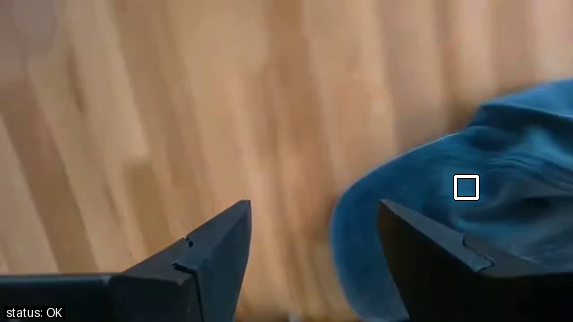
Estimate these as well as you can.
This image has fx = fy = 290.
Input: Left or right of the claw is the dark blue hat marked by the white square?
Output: right
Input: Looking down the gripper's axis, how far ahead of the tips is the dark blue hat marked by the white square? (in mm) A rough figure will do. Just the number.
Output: 87
